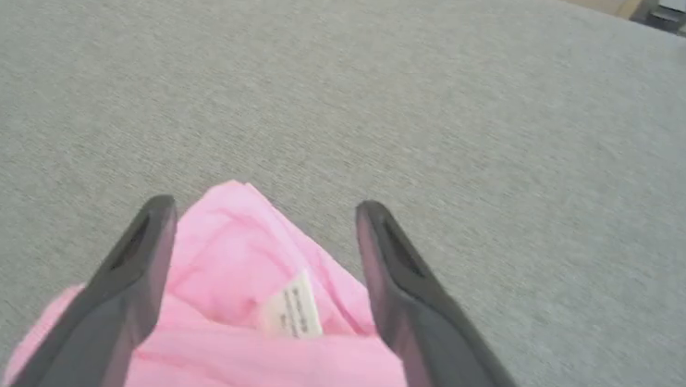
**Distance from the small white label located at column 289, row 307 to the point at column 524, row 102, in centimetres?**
16.7 cm

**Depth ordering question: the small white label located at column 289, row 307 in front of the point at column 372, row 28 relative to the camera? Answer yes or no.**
yes

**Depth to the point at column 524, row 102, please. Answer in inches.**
10.5 in

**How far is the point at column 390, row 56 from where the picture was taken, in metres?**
0.278 m

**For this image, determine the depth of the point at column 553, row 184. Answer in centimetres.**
24.5 cm

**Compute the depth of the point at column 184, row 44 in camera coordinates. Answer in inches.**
10.9 in

